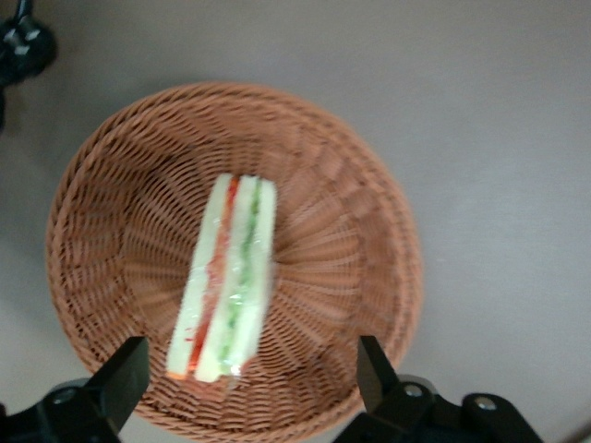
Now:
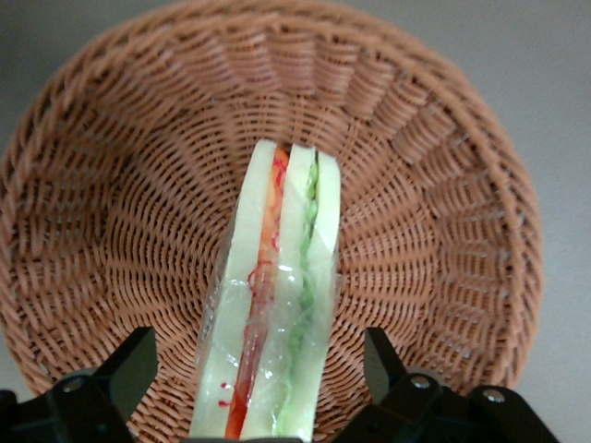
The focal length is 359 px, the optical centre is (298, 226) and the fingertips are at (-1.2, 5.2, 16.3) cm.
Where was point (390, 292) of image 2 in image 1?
[328, 276]
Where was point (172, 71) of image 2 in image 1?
[157, 133]
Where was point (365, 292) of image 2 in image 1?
[308, 276]
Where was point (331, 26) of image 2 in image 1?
[251, 100]
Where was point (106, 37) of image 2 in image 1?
[113, 119]
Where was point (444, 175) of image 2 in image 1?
[353, 188]
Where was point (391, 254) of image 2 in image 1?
[326, 247]
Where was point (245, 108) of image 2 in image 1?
[211, 151]
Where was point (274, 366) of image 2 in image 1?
[222, 317]
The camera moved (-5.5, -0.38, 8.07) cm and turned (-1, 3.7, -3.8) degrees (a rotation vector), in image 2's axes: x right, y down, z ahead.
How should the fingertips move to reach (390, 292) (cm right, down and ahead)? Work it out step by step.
Same point in image 1: (328, 276)
Lens distortion: small
Without the rotation = (328, 276) rotated by (1, -3.7, 3.8) degrees = (302, 271)
Shift in x = 302 - 390 = -88 px
Pixels from centre = 302 - 298 = 4 px
Depth = (focal length · move right - pixels from centre · move ahead) / shift = (359 · (-5.5) - 4 · 8.07) / (-88) = (-1974.5 - 32.28) / (-88) = -2006.78 / (-88) = 22.8 cm
Right of the camera = (x - centre x) · depth / focal length = (390 - 298) · 22.8 / 359 = 5.8 cm
Down from the camera = (y - centre y) · depth / focal length = (292 - 226) · 22.8 / 359 = 4.2 cm
From the fingertips = (right, down, depth) - fingertips = (5.8, 4.2, 22.8) - (-1.2, 5.2, 16.3) = (7.0, -1.0, 6.5) cm
Between the fingers? no
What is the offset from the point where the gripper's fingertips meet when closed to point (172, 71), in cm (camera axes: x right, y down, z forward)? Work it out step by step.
Same point in image 1: (157, 133)
Lens distortion: small
Without the rotation = (157, 133) rotated by (1, -3.7, 3.8) degrees = (136, 113)
Shift in y = 113 - 71 = 42 px
Pixels from centre = 113 - 226 = -113 px
Depth = (focal length · move down - pixels from centre · move ahead) / shift = (359 · (-0.38) - (-113) · 8.07) / 42 = (-136.42 - (-911.91)) / 42 = 775.49 / 42 = 18.5 cm
Right of the camera = (x - centre x) · depth / focal length = (172 - 298) · 18.5 / 359 = -6.5 cm
Down from the camera = (y - centre y) · depth / focal length = (71 - 226) · 18.5 / 359 = -8.0 cm
From the fingertips = (right, down, depth) - fingertips = (-6.5, -8.0, 18.5) - (-1.2, 5.2, 16.3) = (-5.3, -13.2, 2.2) cm
Between the fingers? no
